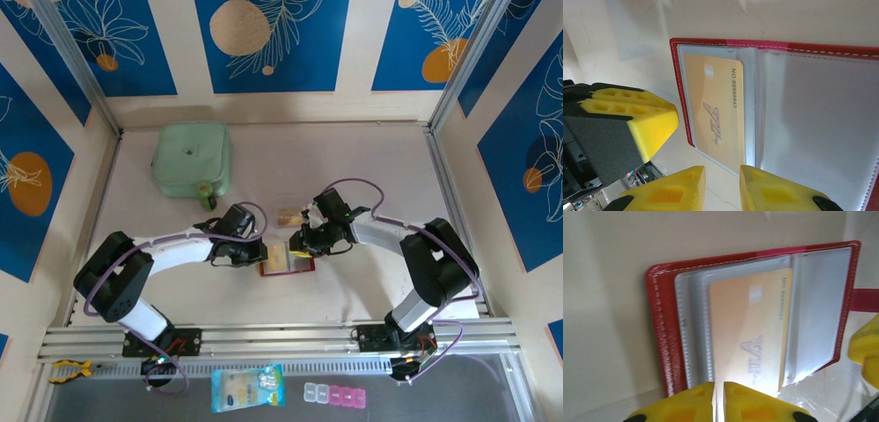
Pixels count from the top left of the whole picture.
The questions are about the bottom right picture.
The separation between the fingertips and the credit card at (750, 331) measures 3.4 cm.
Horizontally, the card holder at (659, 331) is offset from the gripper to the left.
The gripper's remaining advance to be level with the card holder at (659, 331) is 0.7 cm.
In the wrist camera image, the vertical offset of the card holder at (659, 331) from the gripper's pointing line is 2.7 cm up.
